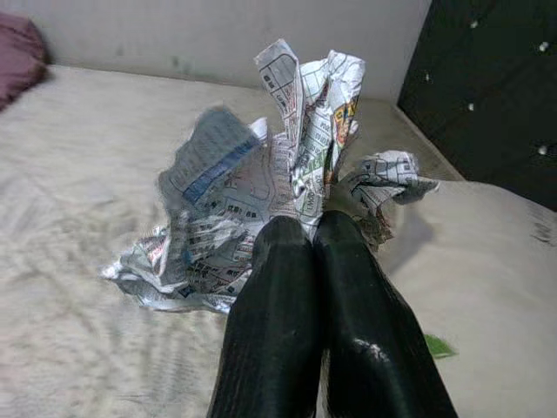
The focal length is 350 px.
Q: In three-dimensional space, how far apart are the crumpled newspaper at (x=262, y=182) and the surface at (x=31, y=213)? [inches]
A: approx. 25.7 inches
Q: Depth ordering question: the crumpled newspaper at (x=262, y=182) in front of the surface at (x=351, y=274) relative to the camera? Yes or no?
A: no
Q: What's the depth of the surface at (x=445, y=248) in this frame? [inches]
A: approx. 19.0 inches
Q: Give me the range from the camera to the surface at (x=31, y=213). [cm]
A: approx. 61.2 centimetres
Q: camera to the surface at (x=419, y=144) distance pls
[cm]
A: approx. 104.3 centimetres
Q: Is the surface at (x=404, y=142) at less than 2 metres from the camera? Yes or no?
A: yes
